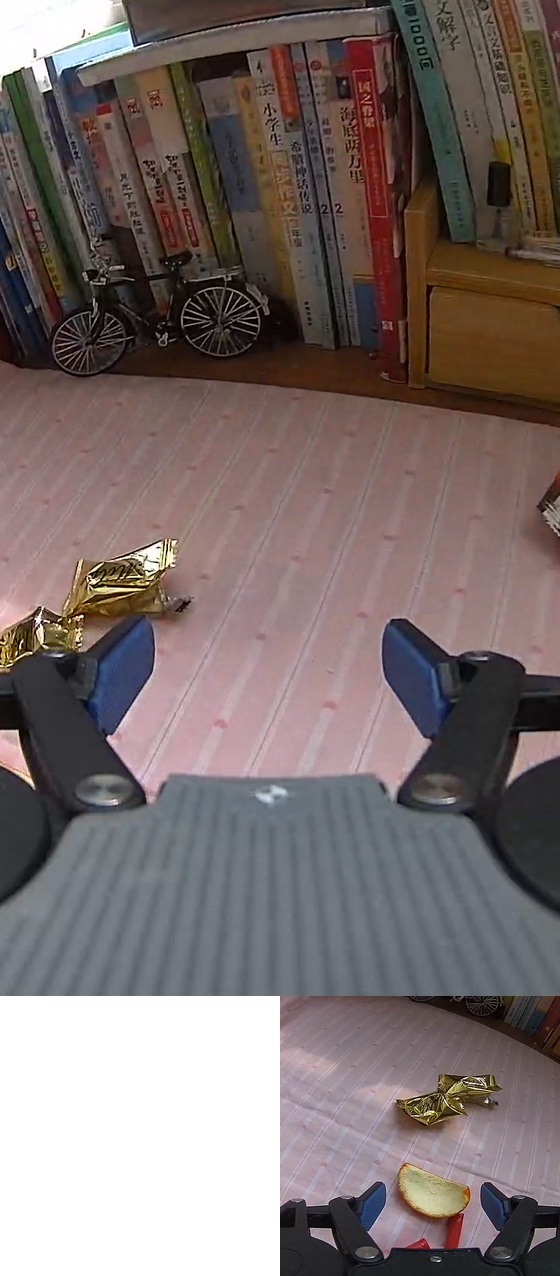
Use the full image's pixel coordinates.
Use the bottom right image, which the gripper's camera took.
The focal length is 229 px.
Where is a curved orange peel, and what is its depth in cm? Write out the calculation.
Location: (434, 1194)
Opposite edges: (397, 1181), (464, 1208)
Apparent span = √((464 - 397)² + (1208 - 1181)²) = 72 px
Actual span ≈ 6.3 cm
Distance from the camera = focal length · actual span / apparent span = 229 · 6.3 / 72 = 20.0 cm
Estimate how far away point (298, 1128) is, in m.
0.21
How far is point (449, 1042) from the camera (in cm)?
33.0
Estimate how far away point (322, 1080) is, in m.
0.25
